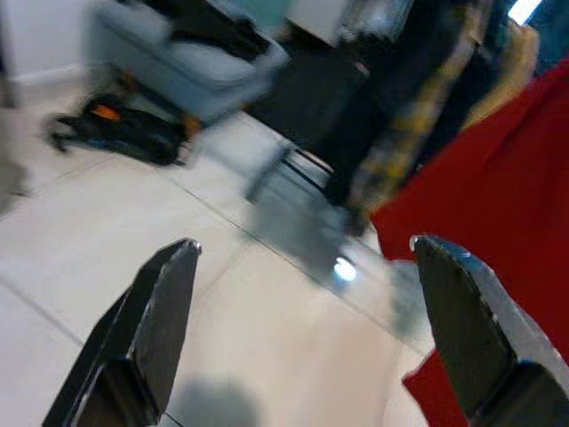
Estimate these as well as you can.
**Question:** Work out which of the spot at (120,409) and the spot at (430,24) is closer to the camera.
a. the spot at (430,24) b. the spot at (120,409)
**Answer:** b. the spot at (120,409)

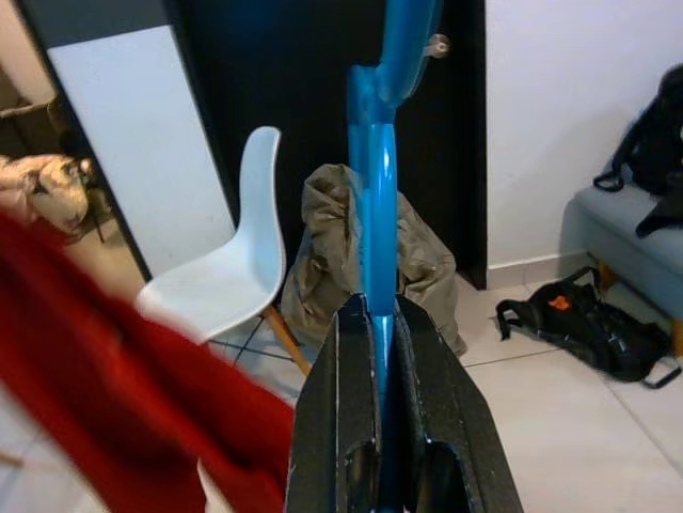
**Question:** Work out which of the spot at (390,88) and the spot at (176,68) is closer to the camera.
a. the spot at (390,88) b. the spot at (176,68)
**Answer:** a. the spot at (390,88)

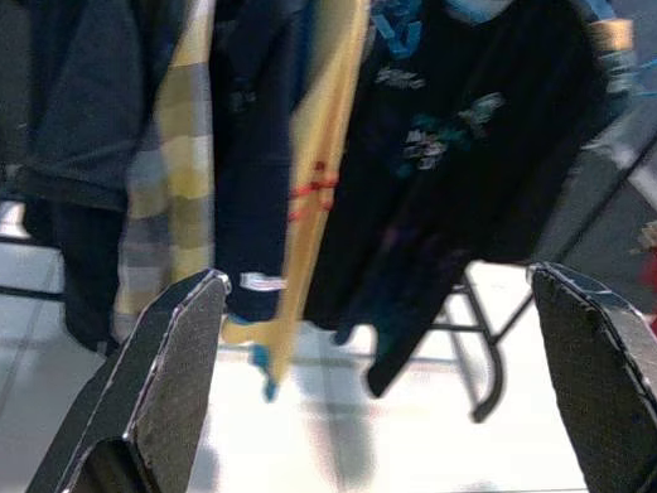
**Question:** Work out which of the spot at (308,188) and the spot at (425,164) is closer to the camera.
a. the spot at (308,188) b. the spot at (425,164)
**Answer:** a. the spot at (308,188)

